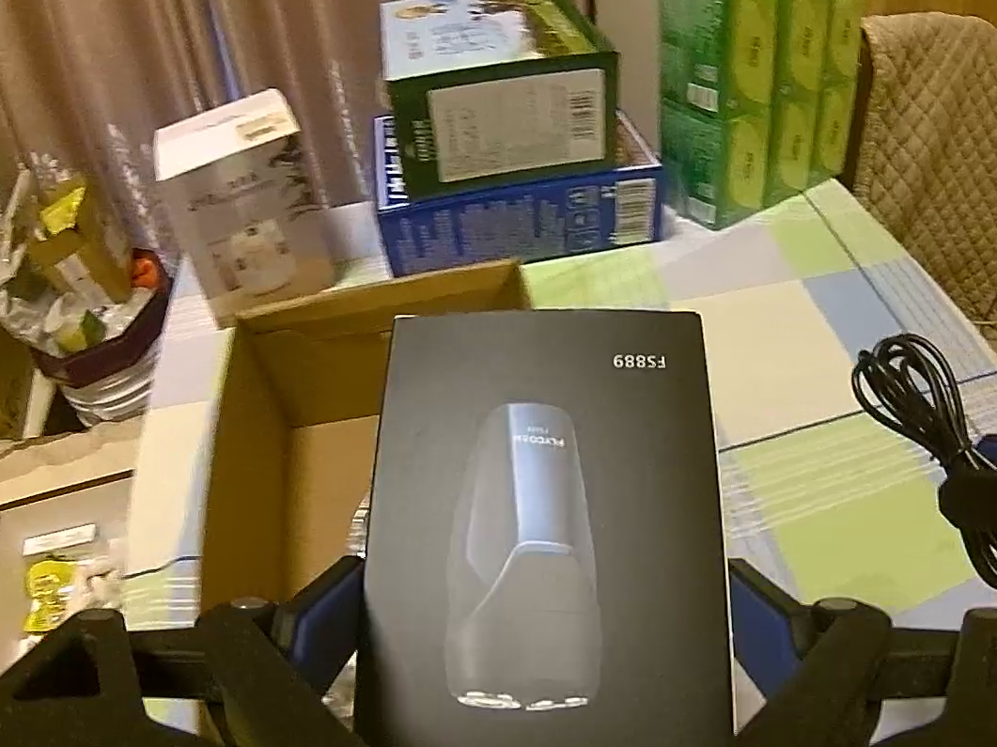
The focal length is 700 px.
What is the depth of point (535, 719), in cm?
12.1
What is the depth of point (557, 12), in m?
0.628
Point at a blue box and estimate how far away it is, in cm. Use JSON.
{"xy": [552, 218], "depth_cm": 65.8}
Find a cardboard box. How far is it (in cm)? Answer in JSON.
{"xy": [499, 78], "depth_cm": 54.5}
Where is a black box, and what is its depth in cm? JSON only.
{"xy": [546, 561], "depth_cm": 13.3}
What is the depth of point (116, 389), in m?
1.060
